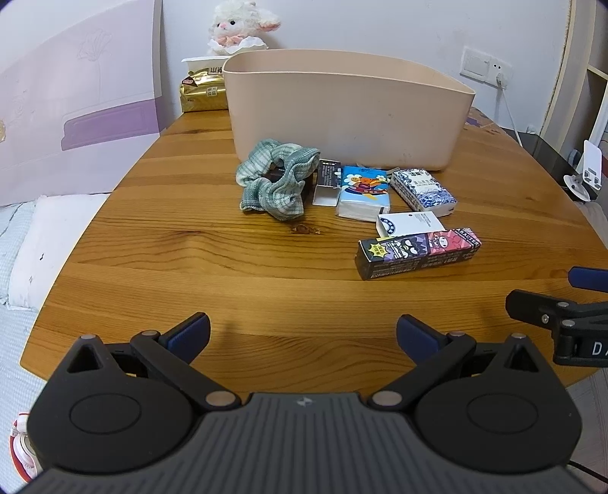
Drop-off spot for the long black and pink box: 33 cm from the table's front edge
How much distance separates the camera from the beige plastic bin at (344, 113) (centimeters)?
25.9 cm.
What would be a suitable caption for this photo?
A black gripper faces a wooden table holding small packs, a scrunched cloth item and a large bin.
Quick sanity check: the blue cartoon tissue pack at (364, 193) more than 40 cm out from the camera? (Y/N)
N.
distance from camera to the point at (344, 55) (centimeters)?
37.7 cm.
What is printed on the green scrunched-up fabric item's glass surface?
Nothing, because the green scrunched-up item is made of soft fabric, not glass.
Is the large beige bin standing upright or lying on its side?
The beige bin is standing upright.
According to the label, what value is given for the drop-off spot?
33 cm
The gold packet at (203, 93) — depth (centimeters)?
45.0 cm.
